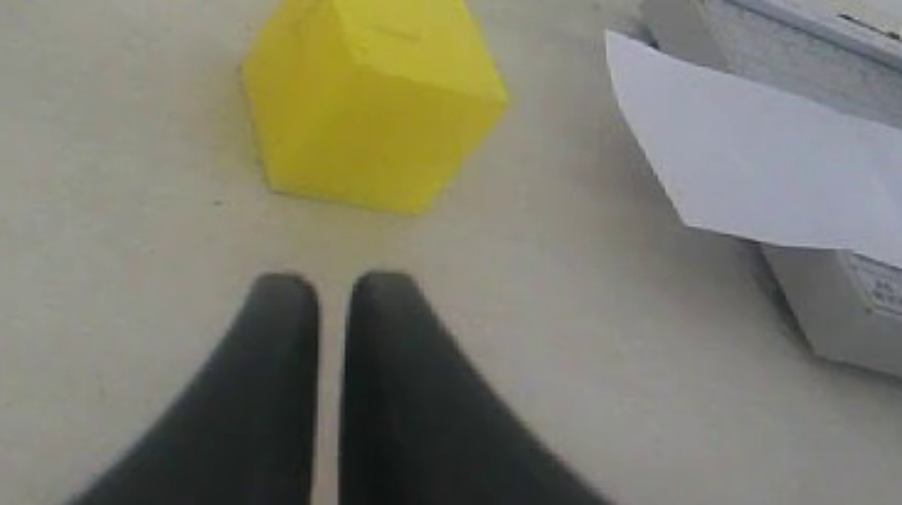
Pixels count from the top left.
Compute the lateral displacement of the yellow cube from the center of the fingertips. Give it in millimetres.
14 mm right
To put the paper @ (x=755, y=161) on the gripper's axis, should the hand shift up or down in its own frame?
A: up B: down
B
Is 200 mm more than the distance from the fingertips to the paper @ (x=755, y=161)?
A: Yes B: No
B
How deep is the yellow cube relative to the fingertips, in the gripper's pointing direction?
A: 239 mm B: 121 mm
A
